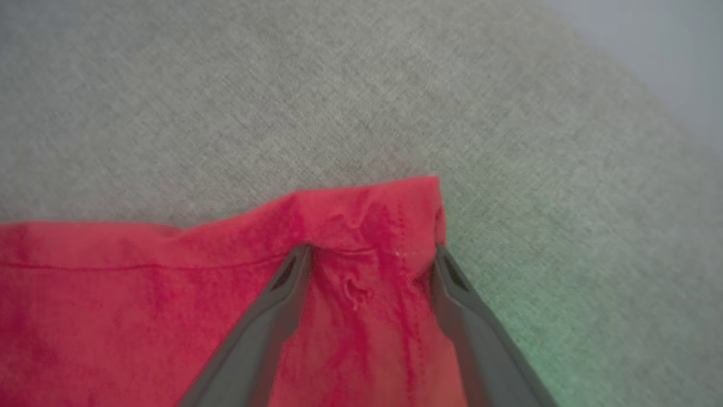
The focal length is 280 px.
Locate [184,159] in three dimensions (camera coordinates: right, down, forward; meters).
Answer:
(-0.074, -0.018, 0.117)

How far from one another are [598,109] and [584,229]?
0.168 ft

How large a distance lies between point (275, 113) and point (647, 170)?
15.5cm

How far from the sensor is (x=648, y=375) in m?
0.105

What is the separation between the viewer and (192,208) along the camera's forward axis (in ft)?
0.380

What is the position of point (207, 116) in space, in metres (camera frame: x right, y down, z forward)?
(-0.065, -0.036, 0.118)

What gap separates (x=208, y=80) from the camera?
118 mm

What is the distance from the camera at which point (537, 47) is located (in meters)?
0.118

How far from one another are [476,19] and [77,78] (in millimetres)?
179

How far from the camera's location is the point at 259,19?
12.0cm

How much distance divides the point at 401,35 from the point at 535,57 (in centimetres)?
5.8

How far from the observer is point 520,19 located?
0.119 meters

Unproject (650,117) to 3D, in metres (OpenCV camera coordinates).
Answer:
(0.123, -0.037, 0.115)

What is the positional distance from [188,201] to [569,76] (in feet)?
0.551

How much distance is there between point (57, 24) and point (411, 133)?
173 millimetres

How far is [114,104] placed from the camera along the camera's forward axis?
119mm

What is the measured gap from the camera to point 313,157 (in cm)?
11.6

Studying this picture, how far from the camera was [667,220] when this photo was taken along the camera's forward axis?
4.28 inches
